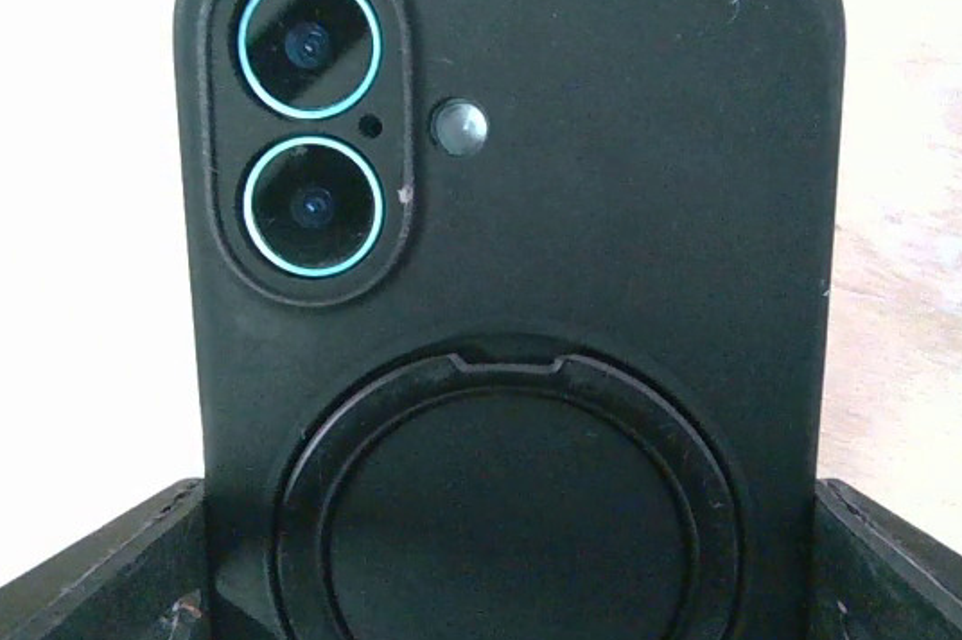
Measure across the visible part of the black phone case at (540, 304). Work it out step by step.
Real size ≈ 7.1 cm
Edges: (194, 304), (826, 304)
Size in pixels = 826 - 194 = 632 px
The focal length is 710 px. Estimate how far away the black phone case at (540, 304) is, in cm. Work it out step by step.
Depth = focal length × real size / size in pixels = 710 × 7.1 / 632 = 8.0 cm
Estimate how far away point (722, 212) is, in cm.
7.6
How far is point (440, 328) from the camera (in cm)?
7.7
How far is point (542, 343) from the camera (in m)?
0.08
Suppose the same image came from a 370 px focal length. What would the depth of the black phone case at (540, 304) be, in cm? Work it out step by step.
Depth = focal length × real size / size in pixels = 370 × 7.1 / 632 = 4.2 cm
